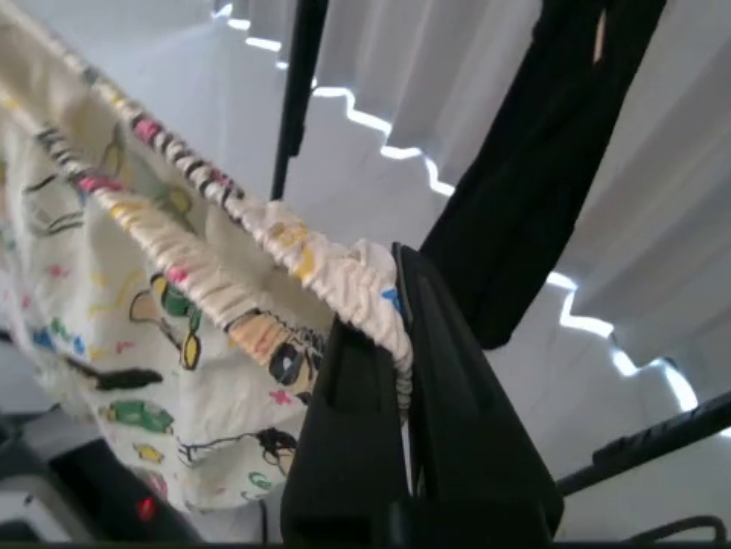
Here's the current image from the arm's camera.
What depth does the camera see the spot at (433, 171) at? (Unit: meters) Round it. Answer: Around 1.60 m.
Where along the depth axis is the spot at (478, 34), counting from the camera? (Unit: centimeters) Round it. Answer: Around 127 cm.
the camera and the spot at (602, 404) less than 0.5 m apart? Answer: No.
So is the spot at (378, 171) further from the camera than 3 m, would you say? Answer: No.
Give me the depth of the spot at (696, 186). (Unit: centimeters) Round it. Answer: Around 106 cm.
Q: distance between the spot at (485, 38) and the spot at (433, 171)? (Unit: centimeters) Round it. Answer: Around 44 cm.
